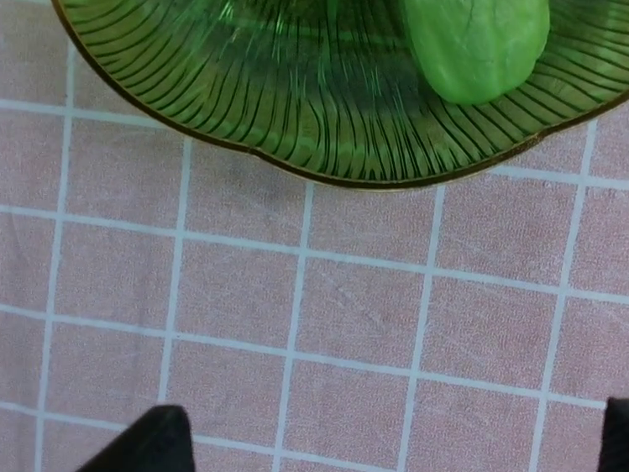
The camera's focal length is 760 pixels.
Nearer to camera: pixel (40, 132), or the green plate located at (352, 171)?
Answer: the green plate located at (352, 171)
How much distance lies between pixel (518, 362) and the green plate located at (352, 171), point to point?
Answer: 9.5 centimeters
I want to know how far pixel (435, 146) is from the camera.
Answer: 25.2 centimeters
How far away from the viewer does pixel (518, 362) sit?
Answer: 27.3 centimeters
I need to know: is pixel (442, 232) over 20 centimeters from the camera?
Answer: yes
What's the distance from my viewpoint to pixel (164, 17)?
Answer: 27.3 centimeters
